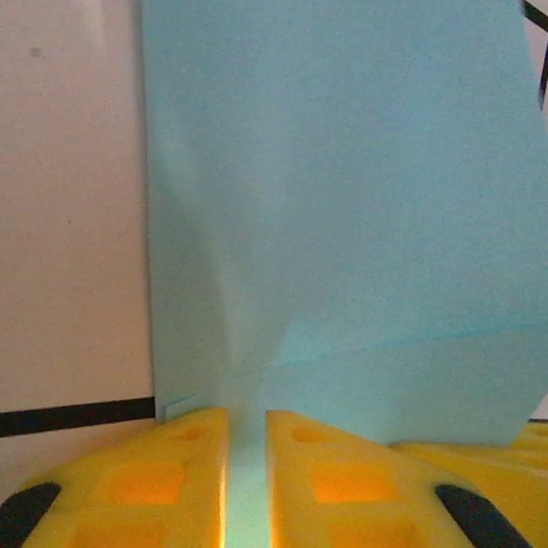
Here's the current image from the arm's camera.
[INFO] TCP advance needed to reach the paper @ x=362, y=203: 3.2 centimeters
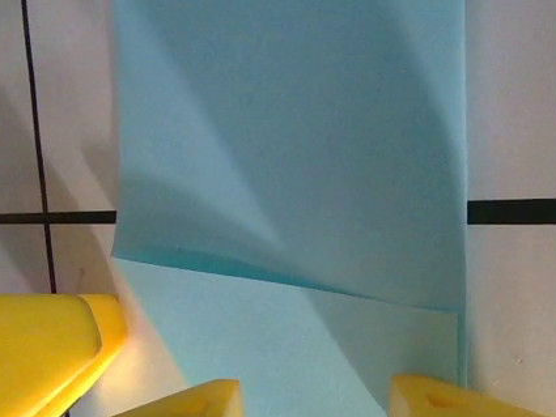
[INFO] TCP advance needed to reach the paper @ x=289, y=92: 3.9 centimeters
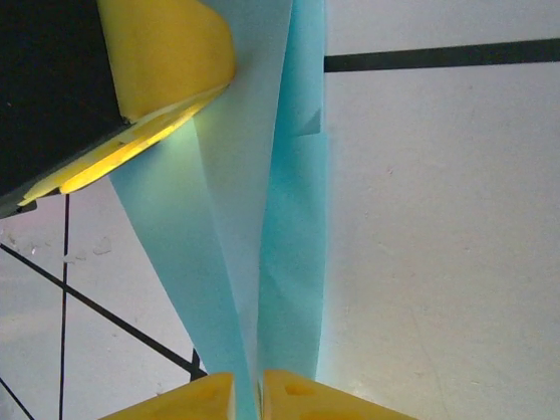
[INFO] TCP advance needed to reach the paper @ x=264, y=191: 3.9 centimeters
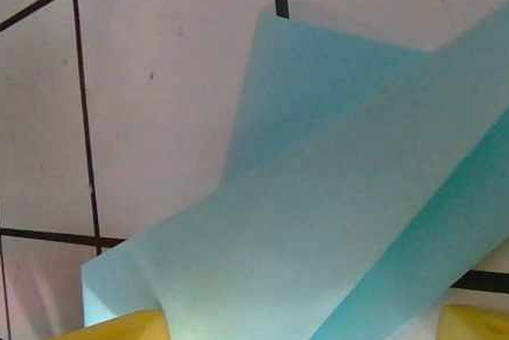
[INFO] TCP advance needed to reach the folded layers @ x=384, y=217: 0.9 centimeters
